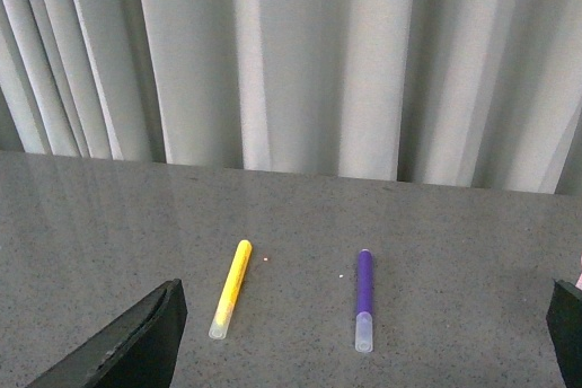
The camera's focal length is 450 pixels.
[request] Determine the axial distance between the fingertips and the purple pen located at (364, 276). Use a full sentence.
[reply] Moving straight along its axis, the tool tip reaches the level of the purple pen located at (364, 276) after 0.291 m.
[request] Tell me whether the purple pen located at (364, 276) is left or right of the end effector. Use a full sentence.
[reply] Compared with the jaws, the purple pen located at (364, 276) is off to the right.
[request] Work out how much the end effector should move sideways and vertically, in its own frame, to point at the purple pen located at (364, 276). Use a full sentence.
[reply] In gripper coordinates, pointing the fingers straight at the purple pen located at (364, 276) calls for a shift of 0.037 m right and 0.230 m down.
